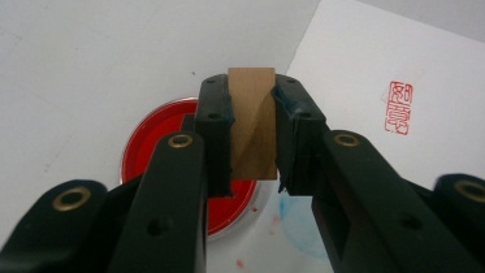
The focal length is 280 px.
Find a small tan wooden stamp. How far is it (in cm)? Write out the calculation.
Location: (251, 81)
Endpoints: (251, 67), (253, 178)
Apparent size = √((253 − 251)² + (178 − 67)²) = 111 px
True size ≈ 3.9 cm
Depth = focal length × true size / apparent size = 280 × 3.9 / 111 = 9.8 cm
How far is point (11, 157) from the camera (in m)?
0.179
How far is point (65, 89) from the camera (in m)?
0.189
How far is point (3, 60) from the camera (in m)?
0.201
